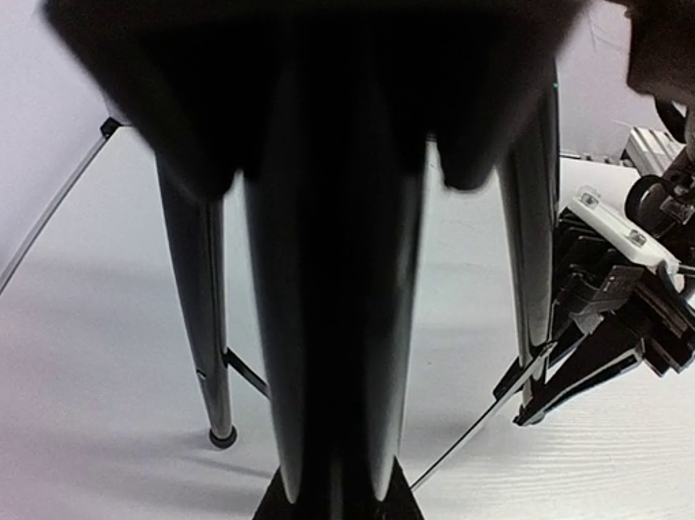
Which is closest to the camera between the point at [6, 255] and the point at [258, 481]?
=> point at [258, 481]
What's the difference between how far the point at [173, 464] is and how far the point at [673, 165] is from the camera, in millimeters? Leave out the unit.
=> 83
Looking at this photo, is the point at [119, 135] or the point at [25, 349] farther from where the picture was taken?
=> point at [119, 135]
